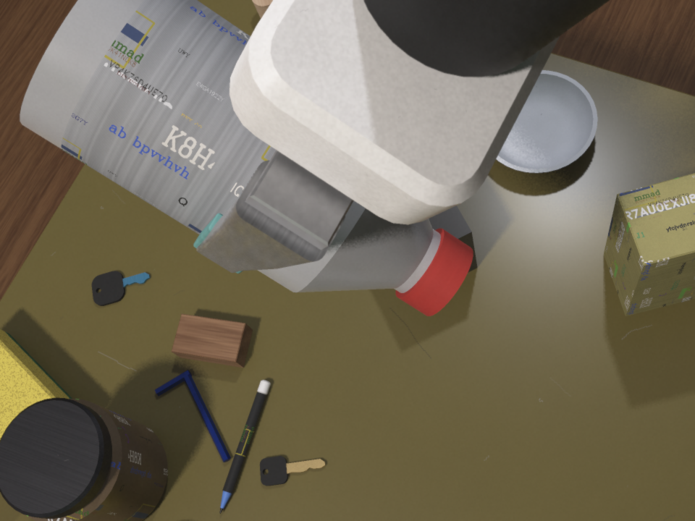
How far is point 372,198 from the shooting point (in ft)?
0.553

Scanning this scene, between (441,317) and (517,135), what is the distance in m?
0.147

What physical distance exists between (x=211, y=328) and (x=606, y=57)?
94.5 centimetres

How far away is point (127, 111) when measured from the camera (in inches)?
10.37

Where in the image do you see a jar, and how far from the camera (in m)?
(80,464), 0.507 m

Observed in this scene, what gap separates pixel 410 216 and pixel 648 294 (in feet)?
1.341

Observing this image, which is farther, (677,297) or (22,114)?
(677,297)

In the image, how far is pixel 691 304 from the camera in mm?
569

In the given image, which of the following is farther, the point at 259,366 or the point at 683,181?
the point at 259,366

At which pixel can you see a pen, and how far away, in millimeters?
(245, 442), 587 millimeters

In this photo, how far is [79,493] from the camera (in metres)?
0.501

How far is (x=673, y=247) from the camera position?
0.483m

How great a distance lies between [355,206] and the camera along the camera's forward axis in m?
0.276

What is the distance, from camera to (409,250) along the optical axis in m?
0.297

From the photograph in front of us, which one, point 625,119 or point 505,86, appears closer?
point 505,86

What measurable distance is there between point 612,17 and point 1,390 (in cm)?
110.3

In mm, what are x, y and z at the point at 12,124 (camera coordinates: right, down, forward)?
(-583, -236, 1507)

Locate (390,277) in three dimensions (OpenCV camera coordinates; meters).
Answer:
(0.015, 0.006, 0.301)

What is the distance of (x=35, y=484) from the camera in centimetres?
50.8
